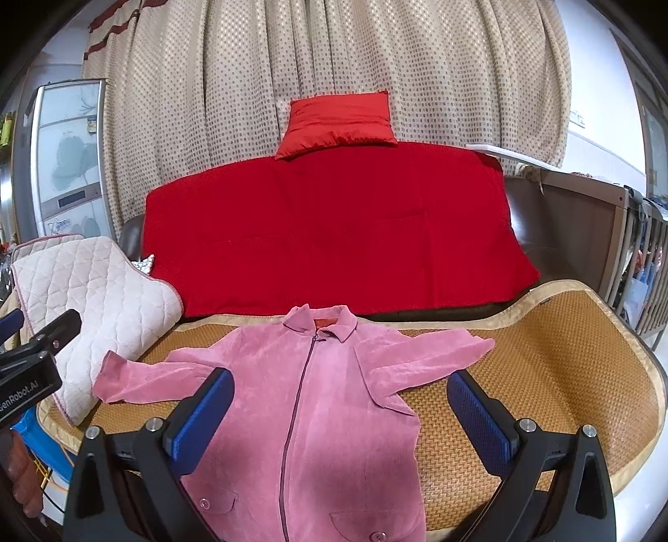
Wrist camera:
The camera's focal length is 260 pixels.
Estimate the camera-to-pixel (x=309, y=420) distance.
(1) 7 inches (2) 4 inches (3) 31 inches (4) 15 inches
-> (4)
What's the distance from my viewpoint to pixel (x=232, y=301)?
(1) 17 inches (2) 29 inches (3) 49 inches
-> (2)
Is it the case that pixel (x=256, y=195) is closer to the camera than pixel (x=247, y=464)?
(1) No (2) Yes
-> (1)
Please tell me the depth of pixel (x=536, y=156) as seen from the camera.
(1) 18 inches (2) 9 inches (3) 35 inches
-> (3)
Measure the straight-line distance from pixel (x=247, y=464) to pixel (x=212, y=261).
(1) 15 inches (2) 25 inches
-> (2)
